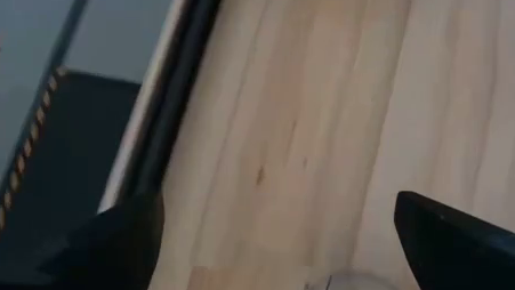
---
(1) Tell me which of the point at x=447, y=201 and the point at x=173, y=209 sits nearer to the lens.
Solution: The point at x=447, y=201
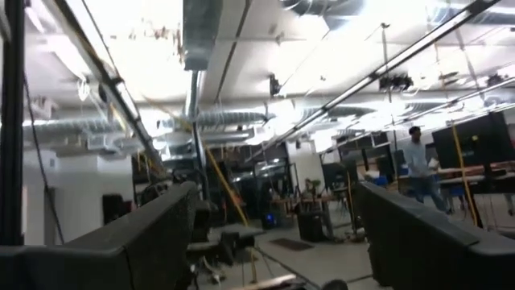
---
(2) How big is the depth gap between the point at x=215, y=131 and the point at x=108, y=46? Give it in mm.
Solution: 2500 millimeters
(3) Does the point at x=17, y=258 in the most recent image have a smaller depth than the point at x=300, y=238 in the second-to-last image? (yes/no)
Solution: Yes
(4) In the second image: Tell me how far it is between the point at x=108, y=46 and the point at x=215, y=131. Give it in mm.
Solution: 2746 millimeters
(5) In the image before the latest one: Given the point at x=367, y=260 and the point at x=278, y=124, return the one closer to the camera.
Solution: The point at x=367, y=260
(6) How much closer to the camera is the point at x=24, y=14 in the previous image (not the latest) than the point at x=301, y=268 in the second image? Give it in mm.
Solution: 2068 millimeters
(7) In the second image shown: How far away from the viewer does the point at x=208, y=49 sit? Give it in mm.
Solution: 2740 millimeters
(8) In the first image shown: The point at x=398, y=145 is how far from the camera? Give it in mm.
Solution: 216 millimeters
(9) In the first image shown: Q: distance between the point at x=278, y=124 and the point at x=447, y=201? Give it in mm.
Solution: 106 millimeters
